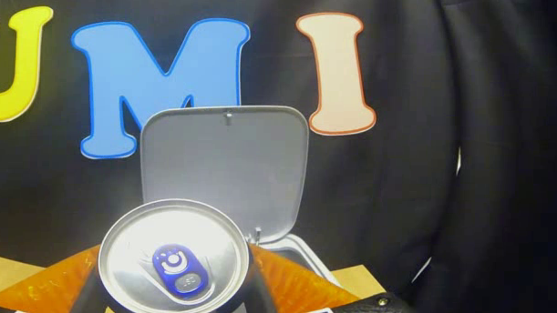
<question>how far is it the pop can seen at (174, 262) to the surface at (294, 207)
(1) 11 inches (2) 21 inches</question>
<answer>1</answer>
<question>How far does the pop can seen at (174, 262) lie from the point of view of this shot?
(1) 7 inches (2) 3 inches (3) 5 inches</question>
<answer>3</answer>
<question>Can you tell how far the surface at (293, 181) is from the camera?
(1) 4 inches (2) 9 inches (3) 14 inches (4) 6 inches</question>
<answer>3</answer>
